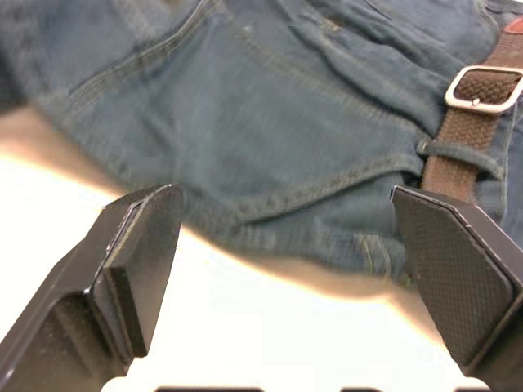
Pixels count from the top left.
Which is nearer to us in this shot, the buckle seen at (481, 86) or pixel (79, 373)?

pixel (79, 373)

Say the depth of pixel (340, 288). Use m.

0.175

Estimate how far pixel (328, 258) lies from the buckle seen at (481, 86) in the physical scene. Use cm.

16.1

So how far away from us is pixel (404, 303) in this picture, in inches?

6.9

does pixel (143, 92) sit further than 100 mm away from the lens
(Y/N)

Y

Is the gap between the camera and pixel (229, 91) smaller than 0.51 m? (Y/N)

Y

